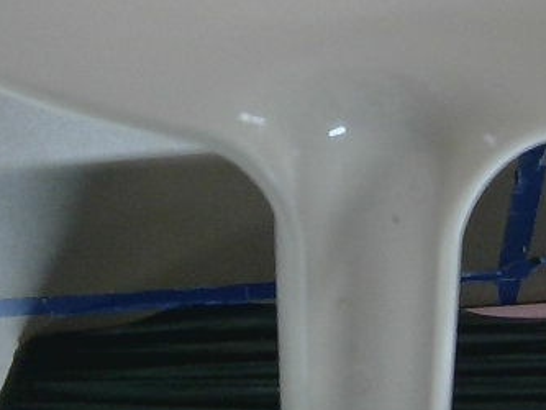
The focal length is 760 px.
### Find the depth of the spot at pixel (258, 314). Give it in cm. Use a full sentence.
The spot at pixel (258, 314) appears at a camera distance of 27 cm.

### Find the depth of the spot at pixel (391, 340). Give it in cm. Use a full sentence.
The spot at pixel (391, 340) appears at a camera distance of 14 cm.

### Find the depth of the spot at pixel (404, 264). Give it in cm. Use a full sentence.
The spot at pixel (404, 264) appears at a camera distance of 14 cm.

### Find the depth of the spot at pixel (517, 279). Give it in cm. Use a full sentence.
The spot at pixel (517, 279) appears at a camera distance of 27 cm.

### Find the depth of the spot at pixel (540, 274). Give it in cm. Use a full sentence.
The spot at pixel (540, 274) appears at a camera distance of 27 cm.

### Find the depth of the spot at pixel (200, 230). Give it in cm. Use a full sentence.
The spot at pixel (200, 230) appears at a camera distance of 26 cm.

